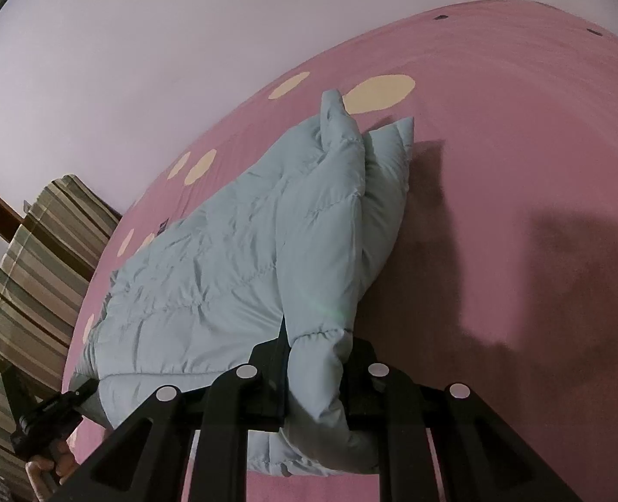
Operator: Depth reading at the point at (404,383)?
Robot: The camera is separated from the point at (404,383) by 3 in.
Operator: Depth comparison between the point at (431,49) and the point at (444,130): which is farther?
Robot: When the point at (431,49) and the point at (444,130) are compared by camera distance, the farther is the point at (431,49).
Operator: What's the distance between the point at (127,223) and the point at (353,459)?
Robot: The segment joining the point at (127,223) and the point at (353,459) has a length of 42 in.
Operator: The point at (485,97) — depth?
Robot: The depth of the point at (485,97) is 7 in.
Operator: Is the point at (353,459) less than 1.3 in out from the lens? True or false?
Robot: false
Operator: Distance of the point at (127,223) from camera < 19 in? True or false?
Robot: false
